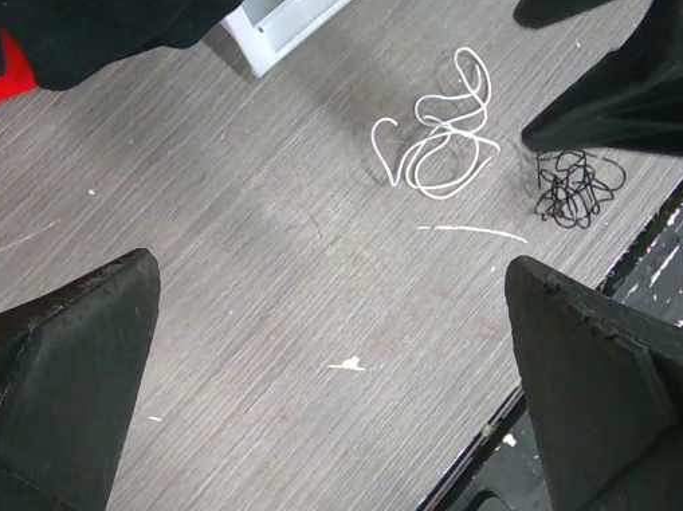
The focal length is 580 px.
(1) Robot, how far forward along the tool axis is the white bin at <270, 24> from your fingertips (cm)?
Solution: 19.0 cm
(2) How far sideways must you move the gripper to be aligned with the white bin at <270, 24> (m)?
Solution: 0.035 m left
